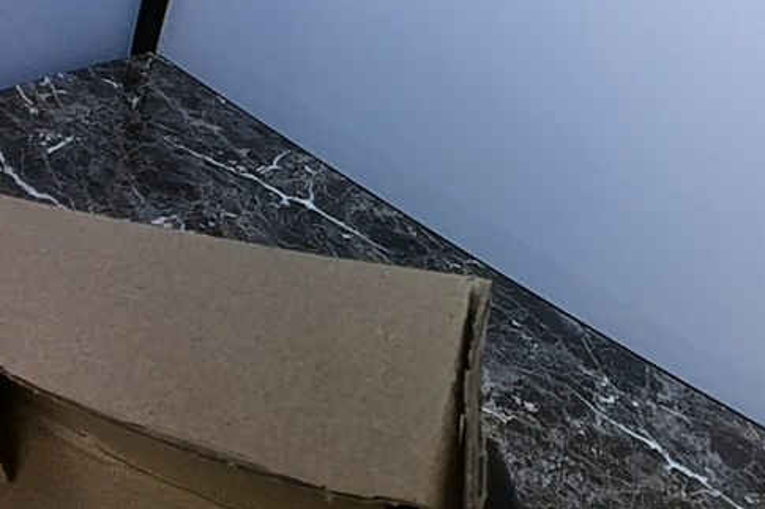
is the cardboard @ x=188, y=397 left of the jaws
yes

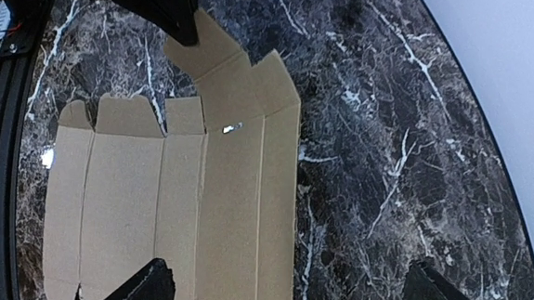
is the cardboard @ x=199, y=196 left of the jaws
yes

